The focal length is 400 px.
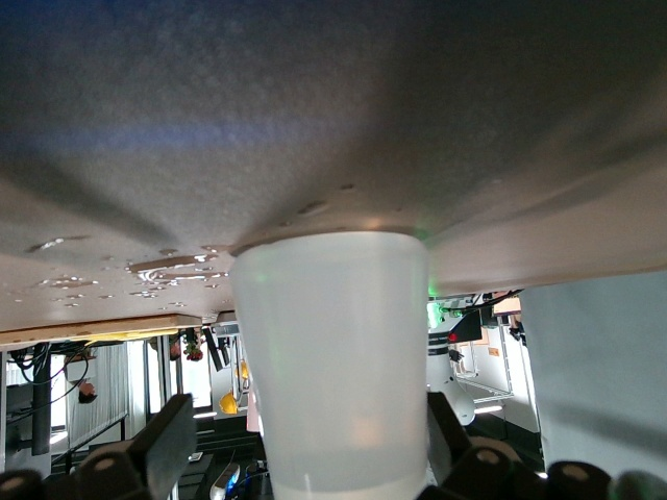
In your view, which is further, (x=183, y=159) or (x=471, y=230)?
(x=471, y=230)

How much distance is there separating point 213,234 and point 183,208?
0.024 m

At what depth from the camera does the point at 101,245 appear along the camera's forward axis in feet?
0.342

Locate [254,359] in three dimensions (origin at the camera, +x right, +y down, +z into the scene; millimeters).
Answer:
(-25, 34, 125)

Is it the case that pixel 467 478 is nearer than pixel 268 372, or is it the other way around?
pixel 467 478

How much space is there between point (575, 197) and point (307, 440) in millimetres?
97

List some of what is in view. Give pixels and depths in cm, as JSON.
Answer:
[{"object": "bottle", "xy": [331, 365], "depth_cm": 11.1}]

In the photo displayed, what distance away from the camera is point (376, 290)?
114 millimetres

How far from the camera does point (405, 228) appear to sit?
12.1 centimetres

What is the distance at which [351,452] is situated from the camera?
0.365ft

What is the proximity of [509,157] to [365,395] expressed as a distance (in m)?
0.073

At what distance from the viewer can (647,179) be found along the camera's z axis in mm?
93

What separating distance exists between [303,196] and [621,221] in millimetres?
126

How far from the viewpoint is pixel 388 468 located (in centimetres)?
11.4

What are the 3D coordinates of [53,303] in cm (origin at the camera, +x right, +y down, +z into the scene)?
(-16.6, 3.1, 23.5)

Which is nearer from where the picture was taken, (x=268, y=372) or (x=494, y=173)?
(x=494, y=173)

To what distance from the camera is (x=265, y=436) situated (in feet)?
0.429

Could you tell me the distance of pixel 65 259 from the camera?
0.383 feet
